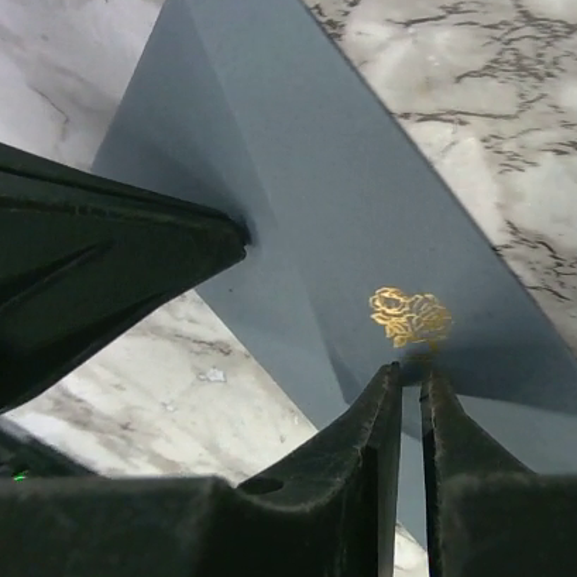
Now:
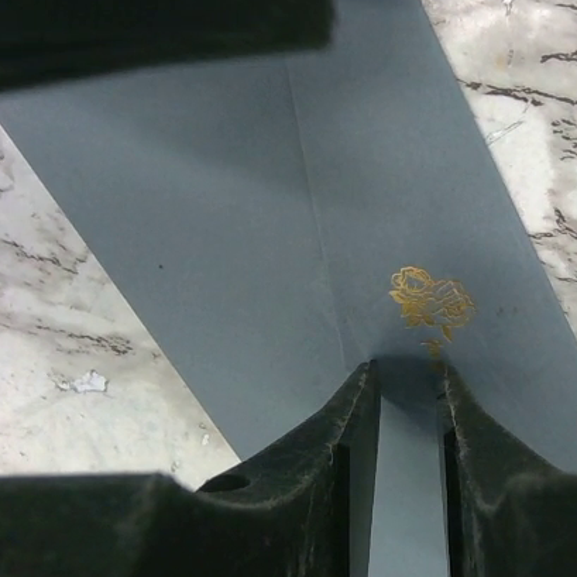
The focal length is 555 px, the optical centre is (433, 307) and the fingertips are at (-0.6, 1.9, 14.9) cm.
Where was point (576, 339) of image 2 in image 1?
[560, 343]
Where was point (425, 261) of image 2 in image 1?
[396, 280]
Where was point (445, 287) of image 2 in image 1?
[420, 301]
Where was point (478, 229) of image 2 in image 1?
[440, 246]
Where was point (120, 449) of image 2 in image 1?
[246, 424]
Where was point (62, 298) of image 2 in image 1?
[182, 315]
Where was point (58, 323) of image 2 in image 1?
[185, 333]
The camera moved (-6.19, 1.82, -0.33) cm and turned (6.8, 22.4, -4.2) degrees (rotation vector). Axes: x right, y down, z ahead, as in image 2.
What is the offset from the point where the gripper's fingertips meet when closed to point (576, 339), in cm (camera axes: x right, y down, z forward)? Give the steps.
In image 1: (560, 343)
Lens distortion: small
With the camera's turn undone = (560, 343) rotated by (-6.8, -22.4, 4.2) degrees = (335, 411)
Shift in x = 335 − 576 = -241 px
Pixels from centre = 335 − 433 = -98 px
Depth = (focal length × move right − pixels from centre × move ahead) / shift = (555 × (-6.19) − (-98) × (-0.33)) / (-241) = (-3435.45 − 32.34) / (-241) = -3467.79 / (-241) = 14.4 cm
Right of the camera = (x − centre x) × depth / focal length = (576 − 433) × 14.4 / 555 = 3.7 cm
Down from the camera = (y − centre y) × depth / focal length = (339 − 307) × 14.4 / 555 = 0.8 cm
From the fingertips = (right, down, depth) − fingertips = (3.7, 0.8, 14.4) − (-0.6, 1.9, 14.9) = (4.3, -1.1, -0.5) cm
Would the fingertips close on that exact spot? maybe
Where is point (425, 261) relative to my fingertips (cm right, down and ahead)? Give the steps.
In image 1: (396, 280)
Lens distortion: small
With the camera's turn undone = (396, 280) rotated by (-6.8, -22.4, 4.2) degrees = (159, 336)
Shift in x = 159 − 425 = -266 px
Pixels from centre = 159 − 433 = -274 px
Depth = (focal length × move right − pixels from centre × move ahead) / shift = (555 × (-6.19) − (-274) × (-0.33)) / (-266) = (-3435.45 − 90.42) / (-266) = -3525.87 / (-266) = 13.3 cm
Right of the camera = (x − centre x) × depth / focal length = (425 − 433) × 13.3 / 555 = -0.2 cm
Down from the camera = (y − centre y) × depth / focal length = (261 − 307) × 13.3 / 555 = -1.1 cm
From the fingertips = (right, down, depth) − fingertips = (-0.2, -1.1, 13.3) − (-0.6, 1.9, 14.9) = (0.4, -3.0, -1.6) cm
Would the fingertips close on that exact spot? no
